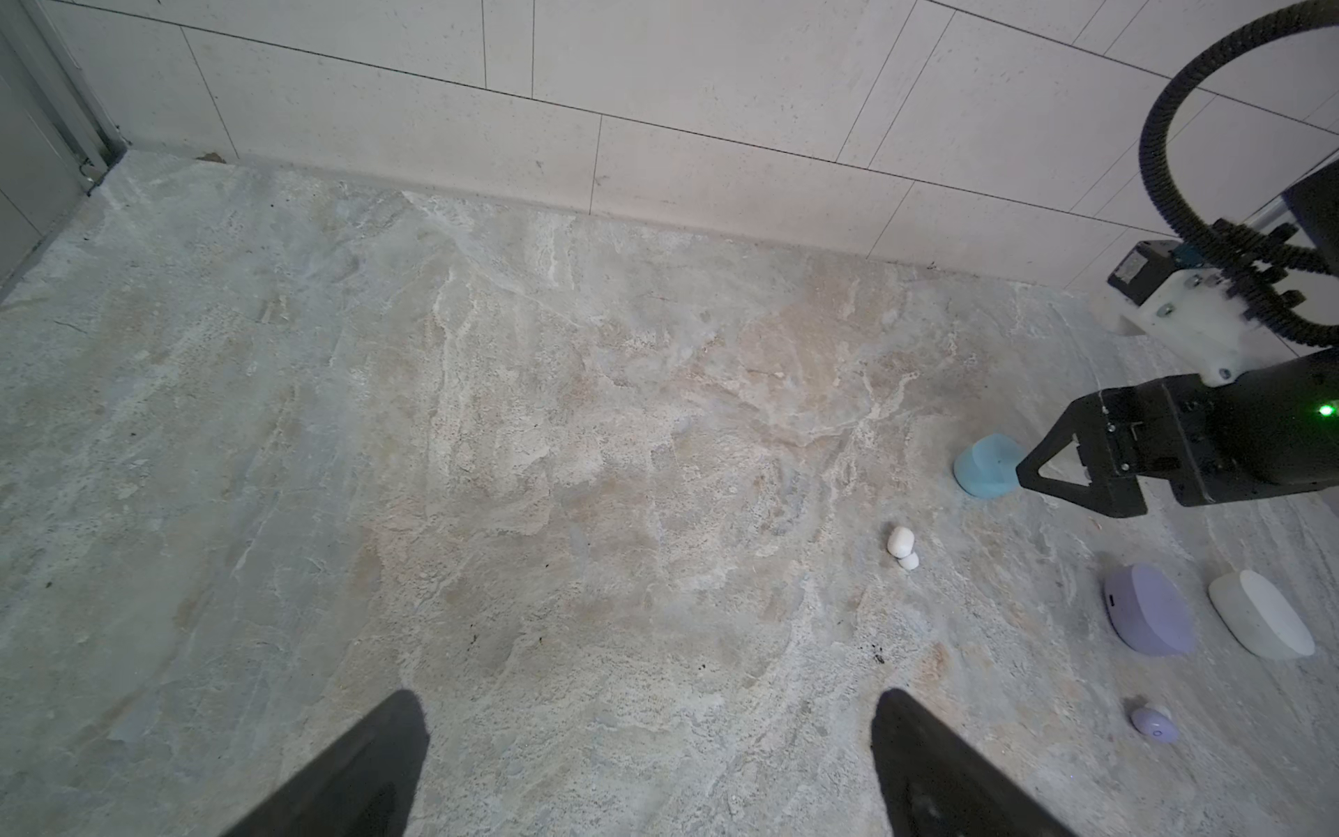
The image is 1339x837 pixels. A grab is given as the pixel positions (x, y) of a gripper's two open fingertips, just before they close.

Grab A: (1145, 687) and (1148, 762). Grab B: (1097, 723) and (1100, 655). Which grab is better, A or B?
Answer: A

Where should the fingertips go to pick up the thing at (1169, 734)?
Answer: [[1128, 688], [1166, 763]]

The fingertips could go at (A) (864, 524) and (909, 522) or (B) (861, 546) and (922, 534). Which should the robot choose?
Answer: B

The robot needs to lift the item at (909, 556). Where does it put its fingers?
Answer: [[855, 539], [937, 554]]

